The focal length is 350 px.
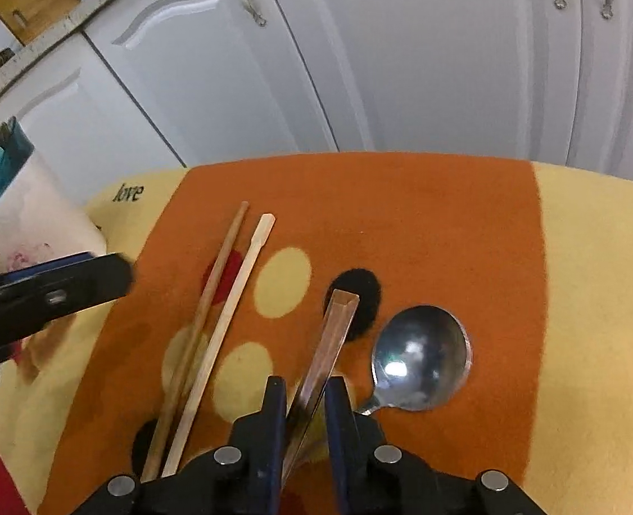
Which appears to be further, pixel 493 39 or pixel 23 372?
pixel 493 39

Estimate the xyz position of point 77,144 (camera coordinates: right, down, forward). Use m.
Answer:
(-0.509, -0.263, 0.595)

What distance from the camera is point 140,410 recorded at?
6.36 inches

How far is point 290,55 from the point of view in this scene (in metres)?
0.523

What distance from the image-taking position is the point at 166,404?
156 millimetres

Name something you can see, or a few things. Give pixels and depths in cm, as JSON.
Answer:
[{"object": "patterned cloth", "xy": [464, 238], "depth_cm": 16.1}, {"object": "flat metal utensil handle", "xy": [329, 345], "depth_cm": 12.4}]

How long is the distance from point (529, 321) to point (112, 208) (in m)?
0.356

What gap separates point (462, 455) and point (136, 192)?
0.333 metres

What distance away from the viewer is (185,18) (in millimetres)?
488

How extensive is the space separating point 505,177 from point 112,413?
0.268m

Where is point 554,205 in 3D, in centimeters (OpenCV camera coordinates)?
(12.8, -3.2, 15.4)

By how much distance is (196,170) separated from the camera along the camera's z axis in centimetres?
28.1

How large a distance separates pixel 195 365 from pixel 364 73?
20.52 inches

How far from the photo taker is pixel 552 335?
0.120m

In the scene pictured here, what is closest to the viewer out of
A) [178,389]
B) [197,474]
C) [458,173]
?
[197,474]

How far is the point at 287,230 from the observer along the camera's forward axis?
0.201 meters

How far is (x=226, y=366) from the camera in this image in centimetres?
16.1

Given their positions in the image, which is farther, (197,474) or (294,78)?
(294,78)
